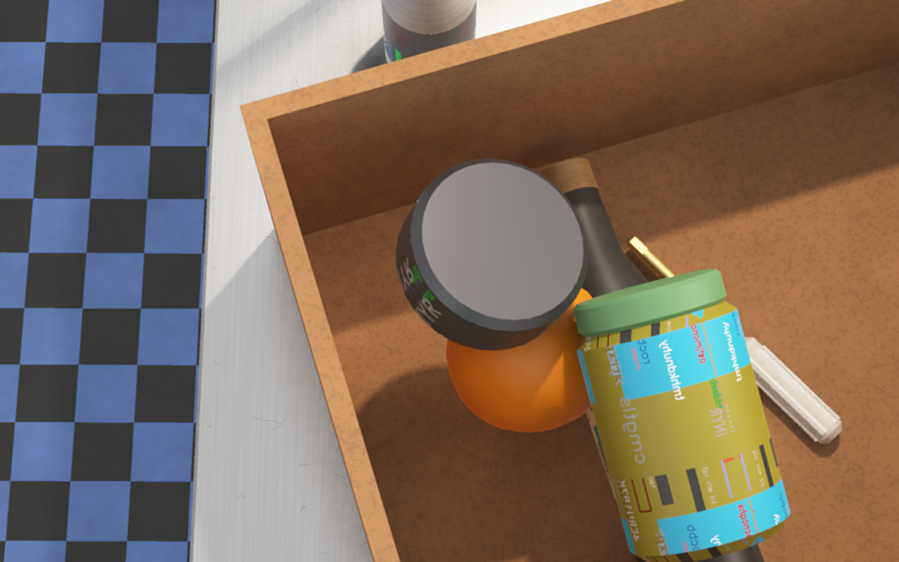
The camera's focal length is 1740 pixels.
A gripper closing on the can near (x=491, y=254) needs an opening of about 8.8 cm.
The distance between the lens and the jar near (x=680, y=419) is 76.6 cm.
